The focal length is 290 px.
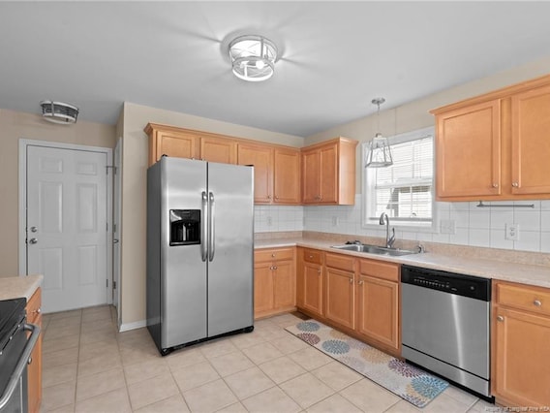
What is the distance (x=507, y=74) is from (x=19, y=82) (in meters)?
4.29

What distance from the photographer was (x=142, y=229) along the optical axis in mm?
3324

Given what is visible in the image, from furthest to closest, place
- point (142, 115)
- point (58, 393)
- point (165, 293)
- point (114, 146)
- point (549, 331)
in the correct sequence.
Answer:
1. point (114, 146)
2. point (142, 115)
3. point (165, 293)
4. point (58, 393)
5. point (549, 331)

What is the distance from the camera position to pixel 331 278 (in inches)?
127

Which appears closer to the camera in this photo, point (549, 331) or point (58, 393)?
point (549, 331)

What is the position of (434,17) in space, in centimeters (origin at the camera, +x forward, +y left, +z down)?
(175, -97, -114)

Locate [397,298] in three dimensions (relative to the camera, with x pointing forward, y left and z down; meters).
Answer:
(2.54, -1.08, 0.81)

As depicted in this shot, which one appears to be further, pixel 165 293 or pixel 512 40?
pixel 165 293

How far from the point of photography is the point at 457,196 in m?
2.43

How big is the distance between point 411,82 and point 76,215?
14.0ft

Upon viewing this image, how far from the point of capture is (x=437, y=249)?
2849 mm

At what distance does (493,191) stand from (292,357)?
7.08 ft

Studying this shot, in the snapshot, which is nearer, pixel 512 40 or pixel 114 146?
pixel 512 40

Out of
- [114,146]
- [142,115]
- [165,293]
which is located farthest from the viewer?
[114,146]

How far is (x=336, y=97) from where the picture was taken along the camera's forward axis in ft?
9.94

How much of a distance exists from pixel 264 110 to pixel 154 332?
2667 millimetres

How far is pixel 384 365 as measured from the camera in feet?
8.01

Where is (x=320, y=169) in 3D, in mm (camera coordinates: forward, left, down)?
(3933, -614, -507)

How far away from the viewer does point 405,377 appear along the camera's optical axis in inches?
89.1

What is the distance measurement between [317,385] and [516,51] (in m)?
2.89

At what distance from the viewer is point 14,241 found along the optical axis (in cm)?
353

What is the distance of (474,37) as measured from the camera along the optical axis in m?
1.94

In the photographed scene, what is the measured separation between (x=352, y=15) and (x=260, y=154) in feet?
7.64
